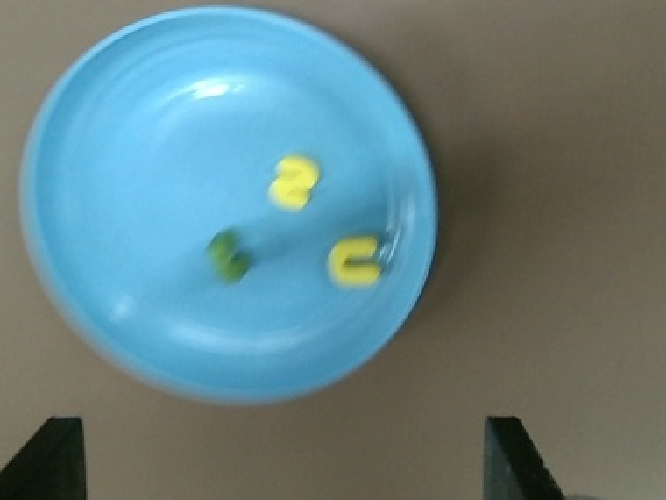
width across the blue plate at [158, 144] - 8 inches
